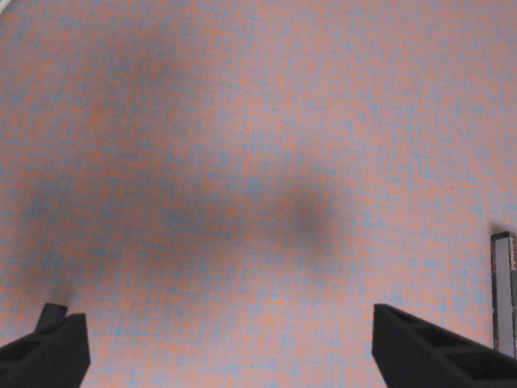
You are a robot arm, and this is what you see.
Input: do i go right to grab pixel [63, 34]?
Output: No.
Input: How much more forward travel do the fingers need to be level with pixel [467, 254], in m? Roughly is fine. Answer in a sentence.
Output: The axial distance from the jaws to pixel [467, 254] is 0.08 m.
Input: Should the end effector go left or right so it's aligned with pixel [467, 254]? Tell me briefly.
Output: Measured against the claw, pixel [467, 254] lies right.
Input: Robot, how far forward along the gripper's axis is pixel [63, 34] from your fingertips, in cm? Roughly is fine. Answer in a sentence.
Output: Depth-wise, along the approach, pixel [63, 34] lies in front of the fingers by 11 cm.
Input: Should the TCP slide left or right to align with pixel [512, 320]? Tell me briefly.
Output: Relative to my fingers, pixel [512, 320] is on my right.
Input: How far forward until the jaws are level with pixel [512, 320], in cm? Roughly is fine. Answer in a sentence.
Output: Ignoring sideways offset, pixel [512, 320] is ahead of the fingertips along the approach axis by 6 cm.
